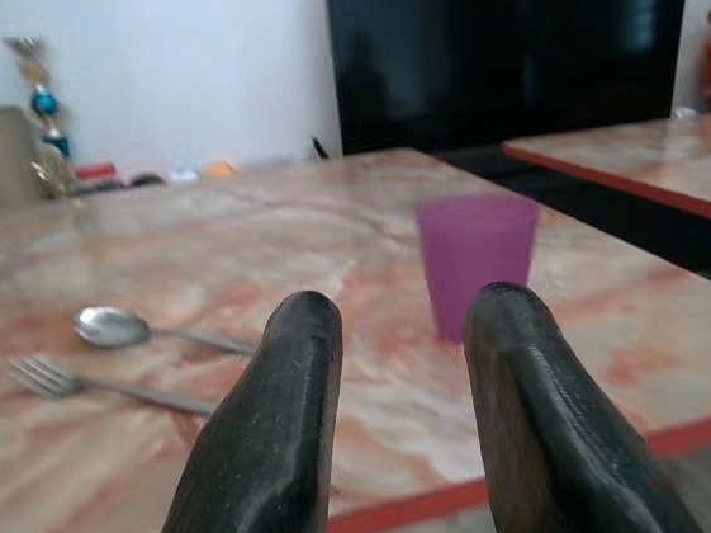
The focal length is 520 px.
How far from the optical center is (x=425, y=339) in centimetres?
35.7

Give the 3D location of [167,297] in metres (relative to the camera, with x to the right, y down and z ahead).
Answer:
(-0.170, 0.029, 0.472)

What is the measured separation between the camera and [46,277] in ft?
1.853

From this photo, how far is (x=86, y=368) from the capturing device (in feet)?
1.200

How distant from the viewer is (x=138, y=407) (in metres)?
0.315

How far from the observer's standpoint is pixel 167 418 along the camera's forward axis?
11.89 inches

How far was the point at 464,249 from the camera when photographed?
1.001 ft

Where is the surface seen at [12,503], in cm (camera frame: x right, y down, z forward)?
(-16.8, 11.6, 25.2)

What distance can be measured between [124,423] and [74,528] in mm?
74

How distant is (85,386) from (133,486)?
0.382 feet

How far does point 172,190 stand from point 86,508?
77.0 cm

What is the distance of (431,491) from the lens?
0.233m

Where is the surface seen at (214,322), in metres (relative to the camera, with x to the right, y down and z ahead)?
(-0.112, 0.045, 0.413)

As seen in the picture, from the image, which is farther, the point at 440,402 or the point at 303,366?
the point at 440,402

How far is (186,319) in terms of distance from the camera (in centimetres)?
42.3

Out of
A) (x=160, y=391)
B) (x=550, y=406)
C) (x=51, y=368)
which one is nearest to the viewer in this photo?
(x=550, y=406)

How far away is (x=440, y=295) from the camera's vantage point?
0.330 metres

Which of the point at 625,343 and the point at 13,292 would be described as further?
the point at 13,292

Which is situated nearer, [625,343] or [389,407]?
[389,407]

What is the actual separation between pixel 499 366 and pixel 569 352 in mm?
10

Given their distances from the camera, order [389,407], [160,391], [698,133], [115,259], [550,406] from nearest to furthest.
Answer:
[550,406] → [389,407] → [160,391] → [115,259] → [698,133]

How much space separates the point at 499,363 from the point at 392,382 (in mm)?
241

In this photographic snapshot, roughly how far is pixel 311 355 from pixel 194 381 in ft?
0.937
